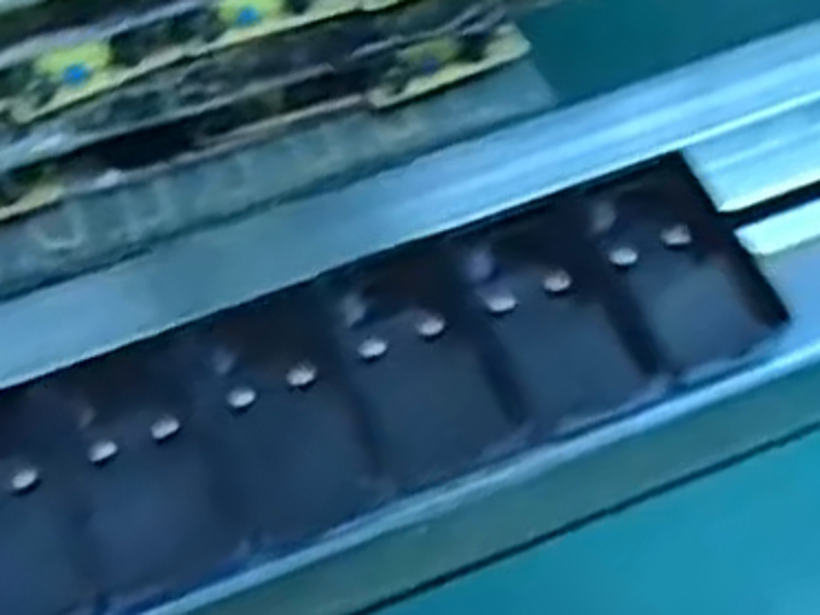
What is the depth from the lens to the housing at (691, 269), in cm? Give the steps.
Edges: (613, 178), (740, 359)
Physical size across the view ≈ 6.9 cm
Apparent size = √((740 - 613)² + (359 - 178)²) = 221 px
Focal length ≈ 1470 px
Distance = focal length × physical size / apparent size = 1470 × 6.9 / 221 = 45.9 cm
